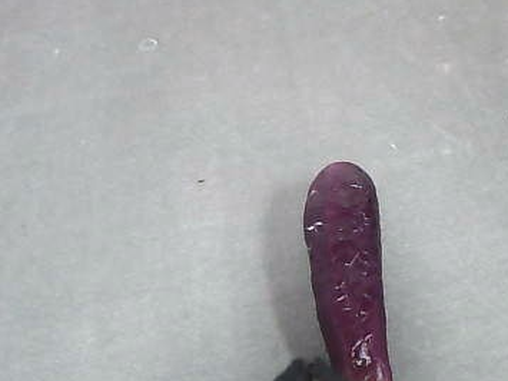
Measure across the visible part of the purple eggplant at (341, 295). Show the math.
Physical size: about 3.5 cm
Endpoints: (315, 298), (382, 292)
Apparent size = sqrt((382 - 315)^2 + (298 - 292)^2) = 67 px
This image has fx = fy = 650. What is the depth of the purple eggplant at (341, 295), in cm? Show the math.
Distance from the camera = focal length * physical size / apparent size = 650 * 3.5 / 67 = 34.0 cm
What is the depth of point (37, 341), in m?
0.382
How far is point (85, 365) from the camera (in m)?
0.371
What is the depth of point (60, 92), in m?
0.493
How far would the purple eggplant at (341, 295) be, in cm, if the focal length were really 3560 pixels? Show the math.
Distance from the camera = focal length * physical size / apparent size = 3560 * 3.5 / 67 = 186.0 cm
